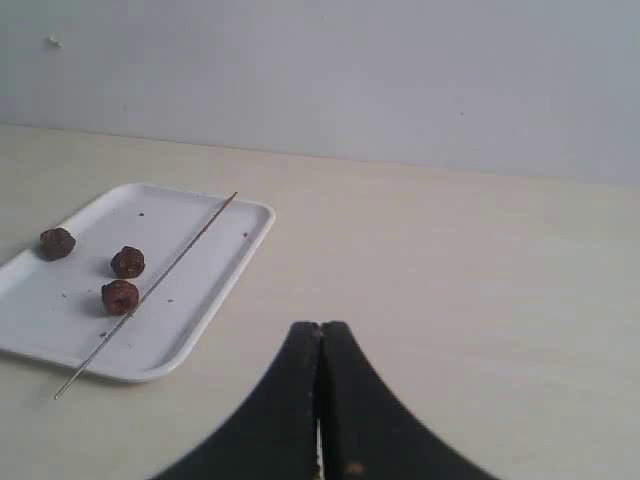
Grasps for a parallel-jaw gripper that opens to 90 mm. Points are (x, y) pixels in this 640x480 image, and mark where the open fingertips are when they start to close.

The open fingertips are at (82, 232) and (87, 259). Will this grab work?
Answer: No

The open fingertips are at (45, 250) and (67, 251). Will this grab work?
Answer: No

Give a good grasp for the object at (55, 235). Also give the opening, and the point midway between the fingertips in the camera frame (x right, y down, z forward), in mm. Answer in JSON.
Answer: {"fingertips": [[29, 255], [88, 243]], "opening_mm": 49, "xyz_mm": [-235, 25, 452]}

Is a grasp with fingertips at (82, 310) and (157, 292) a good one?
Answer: Yes

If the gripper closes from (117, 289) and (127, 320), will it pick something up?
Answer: Yes

